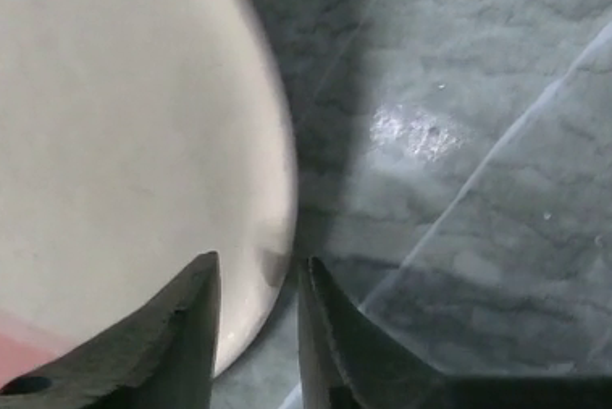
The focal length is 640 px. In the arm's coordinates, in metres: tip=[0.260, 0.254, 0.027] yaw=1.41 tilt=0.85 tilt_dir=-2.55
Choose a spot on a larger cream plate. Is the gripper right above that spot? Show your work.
Larger cream plate: pixel (16, 99)
Spot straight below the gripper: (273, 262)
Error right in the picture ~ -0.056 m
Error up in the picture ~ 0.039 m
Picture right, in the arm's axes = (cos(yaw), sin(yaw)) = (cos(1.41), sin(1.41)) = (0.160, 0.987)
Picture up, in the arm's axes = (-sin(yaw), cos(yaw)) = (-0.987, 0.160)
Move = error right * picture right + error up * picture up = -0.056 * (0.160, 0.987) + 0.039 * (-0.987, 0.160) = (-0.047, -0.049) m
New position = tip + move = (0.260, 0.254) + (-0.047, -0.049) = (0.213, 0.205) m
Length of the move = sqrt((-0.047)**2 + (-0.049)**2) = 0.068 m
Lined up (within 0.02 m)? 0.068 >= 0.02, so no
